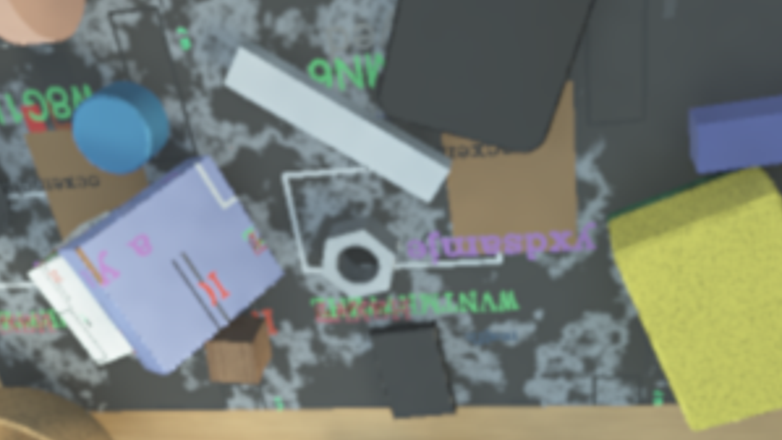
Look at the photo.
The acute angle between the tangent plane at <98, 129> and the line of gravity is 90 degrees.
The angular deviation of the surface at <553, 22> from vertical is 90 degrees.
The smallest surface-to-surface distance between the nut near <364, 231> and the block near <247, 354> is 51mm.
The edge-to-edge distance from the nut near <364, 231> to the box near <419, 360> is 27mm.
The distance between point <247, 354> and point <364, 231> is 91mm.
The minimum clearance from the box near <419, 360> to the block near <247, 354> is 55mm.
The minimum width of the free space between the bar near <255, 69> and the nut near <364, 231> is 25mm.
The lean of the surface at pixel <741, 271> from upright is 90 degrees.
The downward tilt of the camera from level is 63 degrees.
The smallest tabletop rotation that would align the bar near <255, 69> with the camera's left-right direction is 29 degrees.
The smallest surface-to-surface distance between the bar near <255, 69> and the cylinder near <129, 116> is 37mm.
